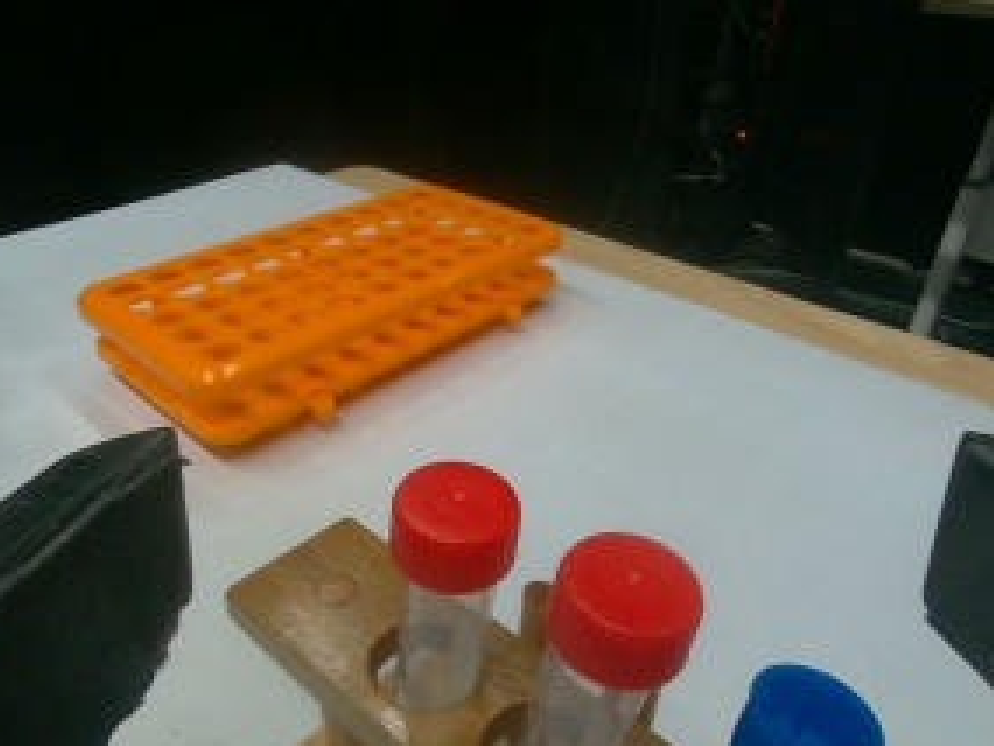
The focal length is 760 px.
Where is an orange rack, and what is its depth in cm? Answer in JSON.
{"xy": [260, 323], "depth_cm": 35.0}
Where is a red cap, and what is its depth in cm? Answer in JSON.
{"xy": [456, 506], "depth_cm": 12.0}
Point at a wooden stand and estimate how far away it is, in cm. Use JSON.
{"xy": [316, 604], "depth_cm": 16.2}
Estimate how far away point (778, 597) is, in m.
0.277
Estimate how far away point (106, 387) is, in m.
0.389
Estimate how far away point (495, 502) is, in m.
0.121
